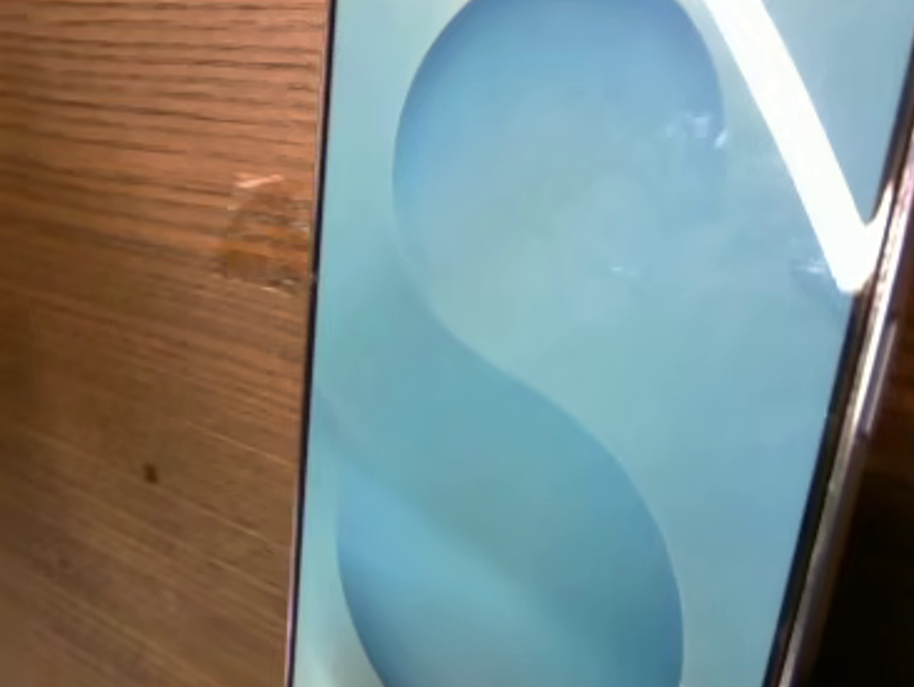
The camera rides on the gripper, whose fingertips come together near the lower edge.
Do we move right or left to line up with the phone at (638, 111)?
right
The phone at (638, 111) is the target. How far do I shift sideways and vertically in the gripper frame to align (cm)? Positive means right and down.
2.9, -6.3
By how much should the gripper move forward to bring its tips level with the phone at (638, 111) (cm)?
1.0
